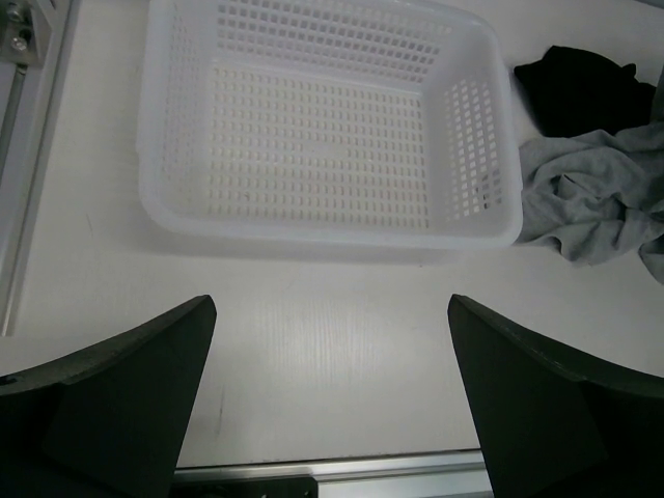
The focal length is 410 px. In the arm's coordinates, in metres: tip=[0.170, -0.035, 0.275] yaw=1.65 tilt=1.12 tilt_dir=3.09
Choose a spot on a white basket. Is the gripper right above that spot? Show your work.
White basket: at (349, 121)
Going straight down, the gripper lands at: (262, 328)
Offset right in the image: about 0.092 m
Offset up in the image: about 0.240 m
Image right, in the arm's axes = (cos(yaw), sin(yaw)) = (cos(1.65), sin(1.65)) = (-0.079, 0.997)
Image up, in the arm's axes = (-sin(yaw), cos(yaw)) = (-0.997, -0.079)
Move = offset right * image right + offset up * image up = 0.092 * (-0.079, 0.997) + 0.240 * (-0.997, -0.079) = (-0.247, 0.073) m
Target = tip + move = (0.170, -0.035) + (-0.247, 0.073) = (-0.077, 0.038) m
Distance to move = sqrt((-0.247)^2 + 0.073^2) = 0.258 m
Lined up (within 0.02 m)? 0.258 >= 0.02, so no
